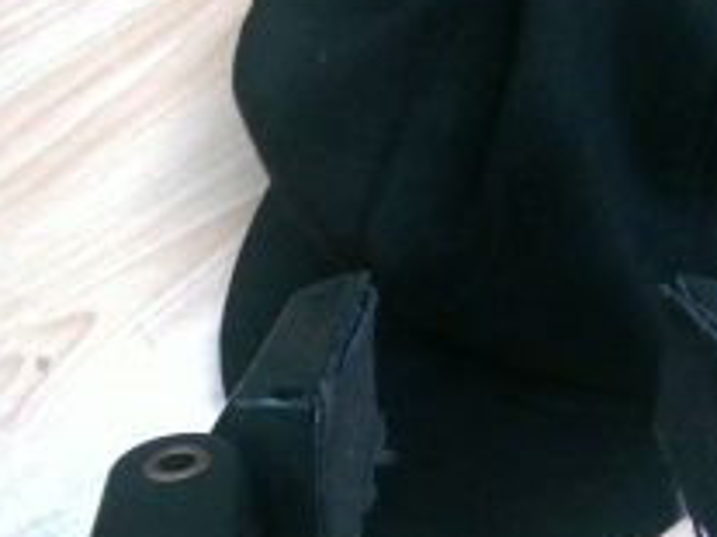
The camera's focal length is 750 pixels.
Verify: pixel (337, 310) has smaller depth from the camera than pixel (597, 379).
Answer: Yes
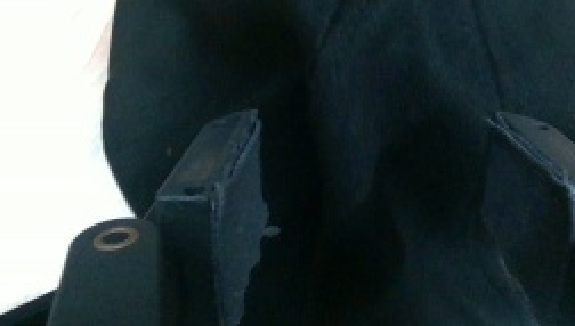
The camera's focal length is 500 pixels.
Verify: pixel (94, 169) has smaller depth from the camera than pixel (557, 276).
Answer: No
